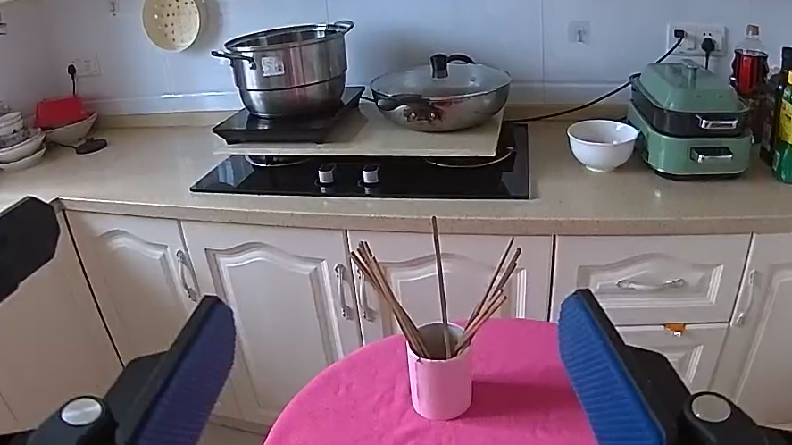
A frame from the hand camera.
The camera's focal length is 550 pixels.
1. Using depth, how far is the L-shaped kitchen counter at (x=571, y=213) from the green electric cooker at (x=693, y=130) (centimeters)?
approx. 31.2 centimeters
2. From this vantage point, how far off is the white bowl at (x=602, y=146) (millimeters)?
approx. 1083 millimeters
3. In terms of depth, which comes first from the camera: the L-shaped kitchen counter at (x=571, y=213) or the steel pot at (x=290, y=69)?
the L-shaped kitchen counter
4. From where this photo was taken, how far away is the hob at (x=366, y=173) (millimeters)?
approx. 1151 millimeters
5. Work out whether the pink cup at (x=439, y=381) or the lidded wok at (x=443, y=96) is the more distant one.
the lidded wok
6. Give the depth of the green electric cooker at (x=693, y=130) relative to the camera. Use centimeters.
approx. 99.2 centimeters
